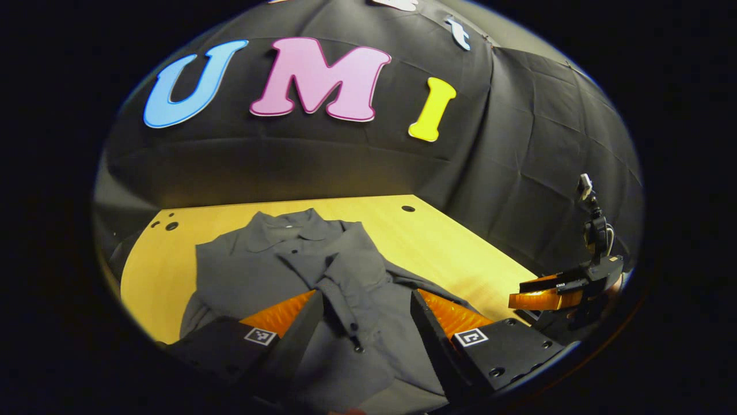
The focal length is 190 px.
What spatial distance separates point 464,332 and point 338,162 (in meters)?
0.580

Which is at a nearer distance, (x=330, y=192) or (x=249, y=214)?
(x=249, y=214)

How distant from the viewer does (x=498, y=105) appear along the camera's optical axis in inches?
18.64

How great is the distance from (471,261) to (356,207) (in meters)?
0.432

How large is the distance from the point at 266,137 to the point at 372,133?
32.0cm

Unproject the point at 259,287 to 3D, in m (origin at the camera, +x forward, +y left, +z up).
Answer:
(0.261, 0.193, -0.156)

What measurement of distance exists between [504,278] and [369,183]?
59.8cm

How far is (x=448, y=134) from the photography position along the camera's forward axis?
0.609 metres

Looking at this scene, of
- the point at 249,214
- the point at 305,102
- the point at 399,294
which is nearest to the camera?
the point at 399,294

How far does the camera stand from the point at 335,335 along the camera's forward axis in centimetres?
20.2

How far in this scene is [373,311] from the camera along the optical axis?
229 millimetres

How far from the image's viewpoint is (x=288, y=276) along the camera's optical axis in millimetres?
299

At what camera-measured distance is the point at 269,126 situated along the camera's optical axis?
401 mm

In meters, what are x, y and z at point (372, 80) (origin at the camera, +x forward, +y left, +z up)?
(0.398, -0.014, 0.419)

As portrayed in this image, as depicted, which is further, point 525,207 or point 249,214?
point 525,207

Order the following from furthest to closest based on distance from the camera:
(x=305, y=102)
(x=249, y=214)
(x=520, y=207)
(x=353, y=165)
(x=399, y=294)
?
(x=520, y=207)
(x=353, y=165)
(x=249, y=214)
(x=305, y=102)
(x=399, y=294)

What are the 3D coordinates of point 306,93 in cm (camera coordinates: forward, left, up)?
(37.4, 16.2, 35.2)

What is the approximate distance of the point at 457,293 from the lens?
1.078ft

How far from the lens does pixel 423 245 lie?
19.95 inches

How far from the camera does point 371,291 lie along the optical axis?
0.957ft

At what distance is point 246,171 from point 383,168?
468 millimetres

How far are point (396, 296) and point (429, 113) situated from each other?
0.630 meters

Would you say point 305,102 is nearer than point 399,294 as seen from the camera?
No
